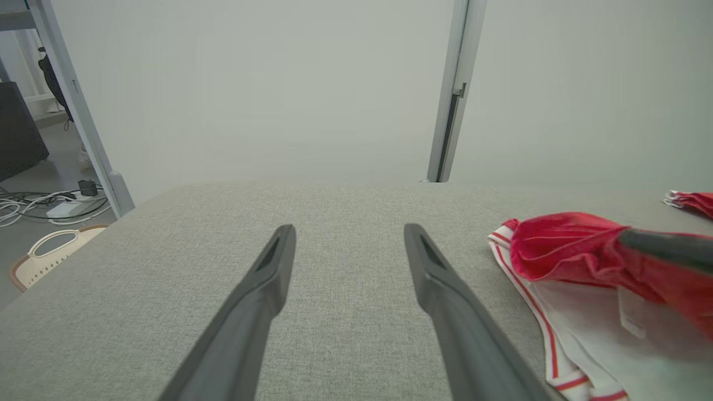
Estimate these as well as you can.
- nearest pick (the garment at (557, 245), the surface at (156, 108)): the garment at (557, 245)
- range to the surface at (557, 253): 19.2 centimetres
- depth of the surface at (612, 86): 62.9 centimetres
- range the garment at (557, 245) to the surface at (612, 86): 71.3 centimetres
- the surface at (76, 369) depth estimate: 18.3 centimetres
- true distance the surface at (557, 253) to the surface at (156, 108): 92.5 centimetres
- the surface at (226, 254) depth estimate: 28.7 centimetres
